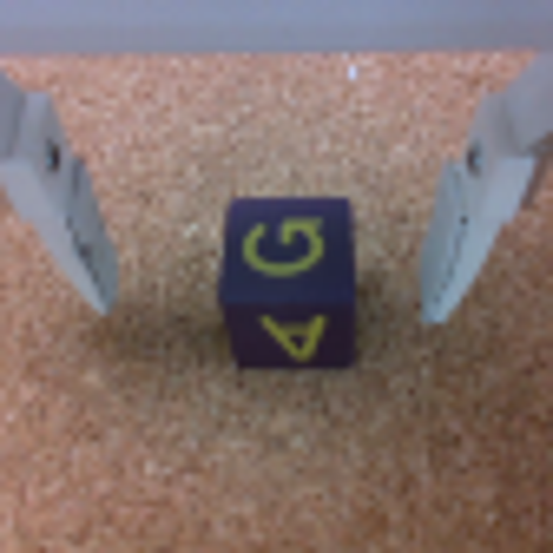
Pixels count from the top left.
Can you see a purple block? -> Yes.
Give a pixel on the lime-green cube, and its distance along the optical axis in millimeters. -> No lime-green cube in view, so I can't say.
